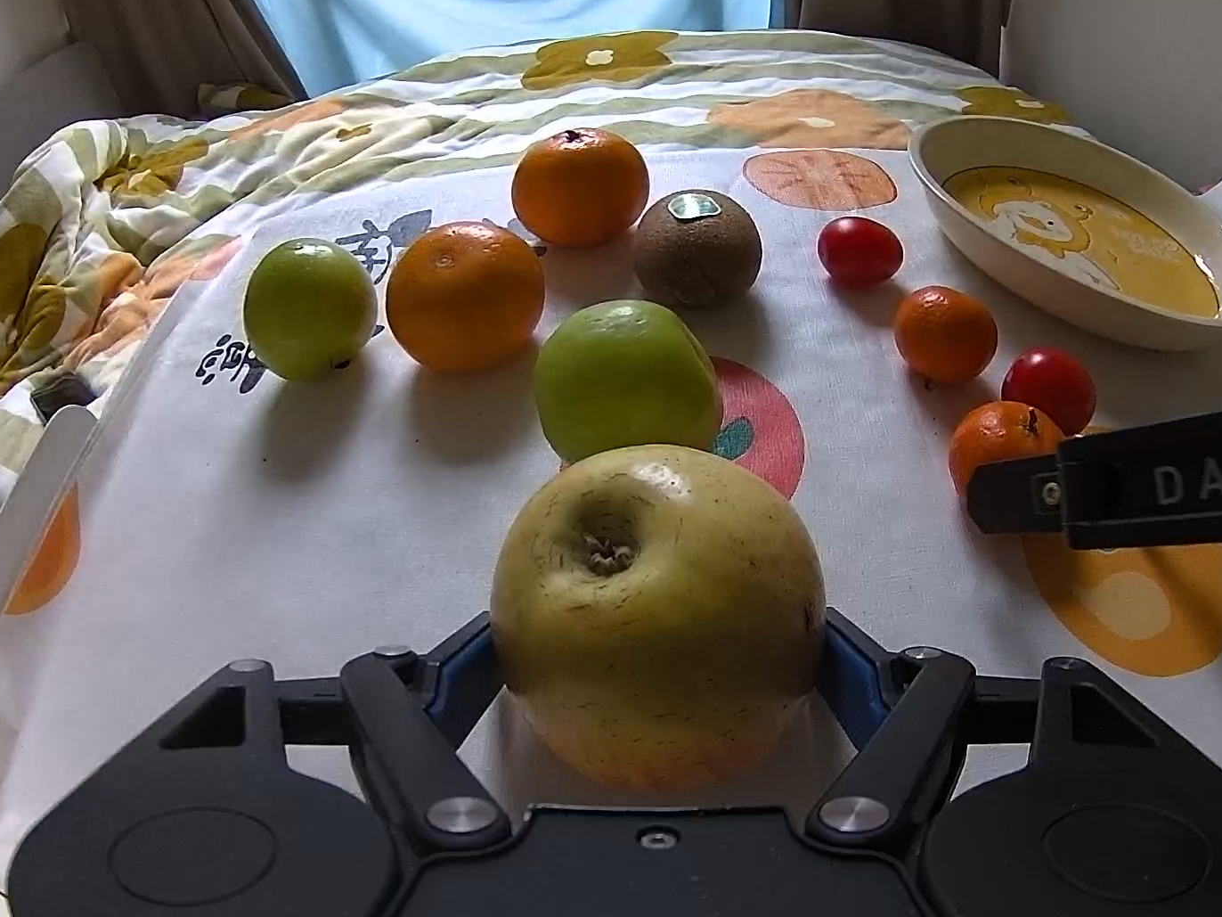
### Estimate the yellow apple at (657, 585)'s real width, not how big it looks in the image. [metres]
0.06 metres

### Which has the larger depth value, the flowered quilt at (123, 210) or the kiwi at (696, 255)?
the flowered quilt

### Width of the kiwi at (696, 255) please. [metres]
0.05 metres

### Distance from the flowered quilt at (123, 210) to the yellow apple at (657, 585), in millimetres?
1158 millimetres

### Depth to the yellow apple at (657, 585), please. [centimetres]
11 centimetres

